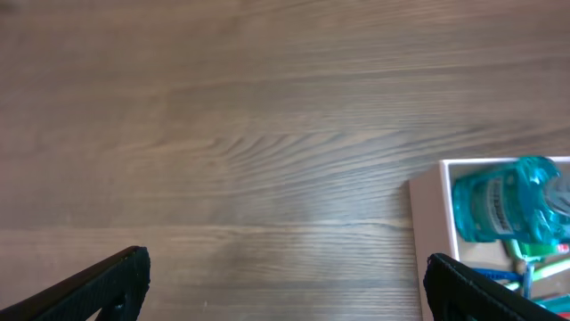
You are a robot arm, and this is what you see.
Input: Find the distance between the spot at [359, 31] and the camera. Answer in a sentence.
Output: The spot at [359, 31] sits about 444 millimeters away.
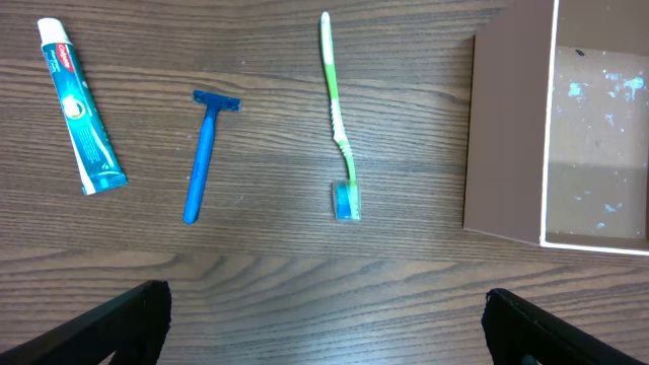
Input: Find the distance between the spot at [37, 172] and the camera. Answer in a sentence.
Output: The spot at [37, 172] sits about 276 millimeters away.
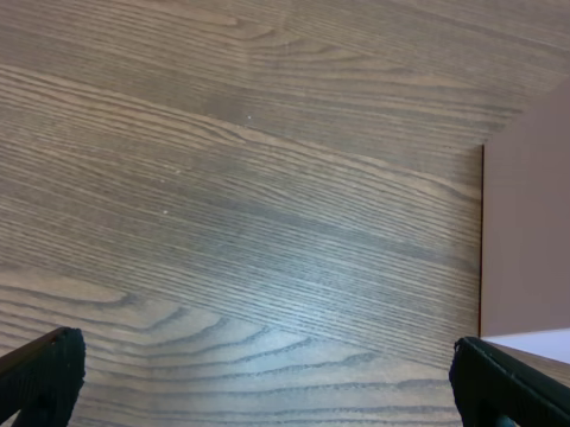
Input: Find the distance between the spot at [325, 95] and the camera. Answer in a sentence.
Output: The spot at [325, 95] sits about 363 millimeters away.
